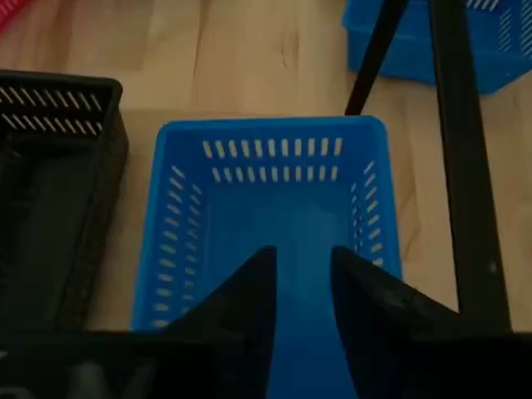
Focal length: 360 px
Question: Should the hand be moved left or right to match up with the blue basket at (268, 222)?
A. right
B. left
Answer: B

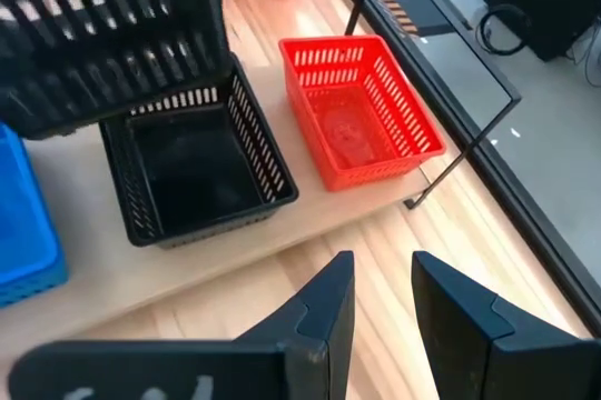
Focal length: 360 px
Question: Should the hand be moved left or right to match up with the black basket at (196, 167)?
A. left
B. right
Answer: A

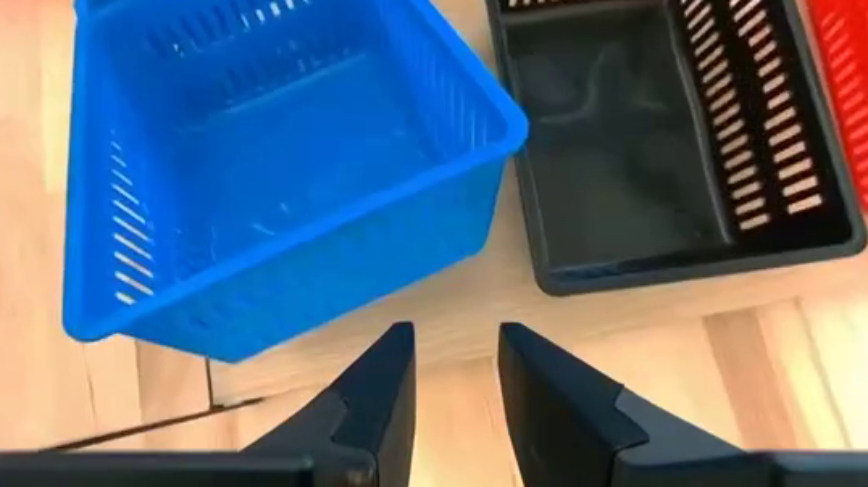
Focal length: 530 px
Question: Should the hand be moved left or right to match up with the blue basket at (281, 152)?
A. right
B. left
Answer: B

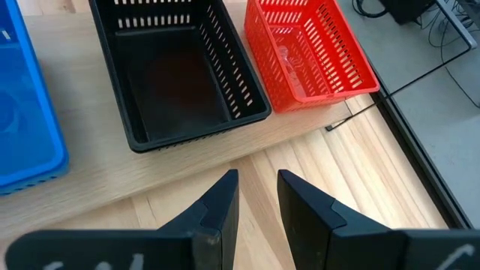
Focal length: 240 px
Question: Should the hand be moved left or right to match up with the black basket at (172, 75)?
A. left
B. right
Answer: A

